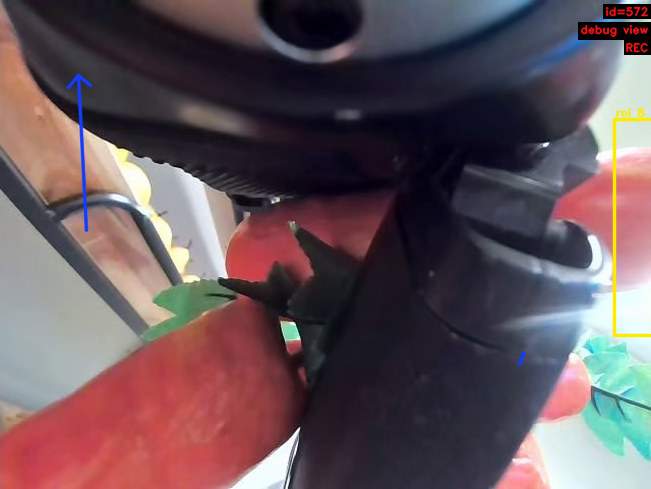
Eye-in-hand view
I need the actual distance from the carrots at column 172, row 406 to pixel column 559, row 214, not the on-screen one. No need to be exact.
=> About 3 in, straight-line.
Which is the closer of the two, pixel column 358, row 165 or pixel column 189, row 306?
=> That would be pixel column 358, row 165.
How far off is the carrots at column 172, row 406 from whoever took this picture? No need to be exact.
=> 2 in.
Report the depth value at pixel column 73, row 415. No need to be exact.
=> Roughly 2 in from the viewpoint.
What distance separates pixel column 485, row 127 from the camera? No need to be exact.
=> 2 in, roughly.
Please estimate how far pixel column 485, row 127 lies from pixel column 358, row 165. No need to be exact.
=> About 1 in, straight-line.
